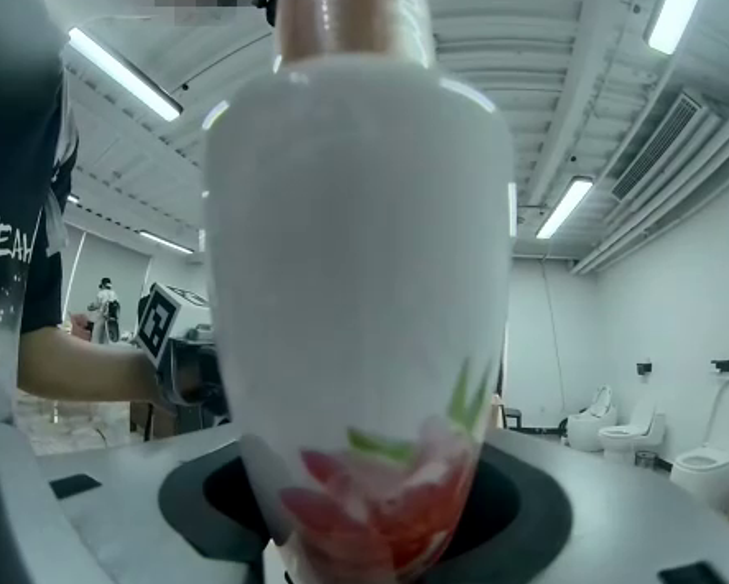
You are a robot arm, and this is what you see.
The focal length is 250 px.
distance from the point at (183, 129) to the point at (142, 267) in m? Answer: roughly 5.06 meters
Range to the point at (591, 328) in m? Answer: roughly 3.23 meters
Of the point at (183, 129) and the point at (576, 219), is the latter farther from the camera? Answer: yes
